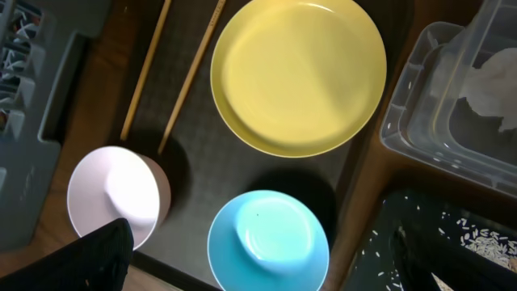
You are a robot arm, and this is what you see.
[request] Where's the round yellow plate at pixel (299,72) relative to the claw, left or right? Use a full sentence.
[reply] Aligning the TCP with the round yellow plate at pixel (299,72) requires a shift to the right.
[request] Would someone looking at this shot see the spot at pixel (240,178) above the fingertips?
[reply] Yes.
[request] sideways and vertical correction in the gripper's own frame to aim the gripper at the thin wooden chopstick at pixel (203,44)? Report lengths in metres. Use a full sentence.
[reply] In the gripper's own frame, pointing the fingers straight at the thin wooden chopstick at pixel (203,44) calls for a shift of 0.07 m to the left and 0.05 m up.
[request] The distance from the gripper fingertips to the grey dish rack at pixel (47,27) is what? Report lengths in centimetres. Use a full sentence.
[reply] Measured from the fingertips, the grey dish rack at pixel (47,27) is 35 cm away.
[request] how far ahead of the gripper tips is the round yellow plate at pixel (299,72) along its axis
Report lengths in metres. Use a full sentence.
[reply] The axial distance from the jaws to the round yellow plate at pixel (299,72) is 0.23 m.
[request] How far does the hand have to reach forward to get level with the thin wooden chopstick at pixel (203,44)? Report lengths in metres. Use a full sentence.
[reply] Ignoring sideways offset, the thin wooden chopstick at pixel (203,44) is ahead of the fingertips along the gripper's pointing direction by 0.27 m.
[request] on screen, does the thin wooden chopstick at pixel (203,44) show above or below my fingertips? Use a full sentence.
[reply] The thin wooden chopstick at pixel (203,44) appears above the fingertips in the frame.
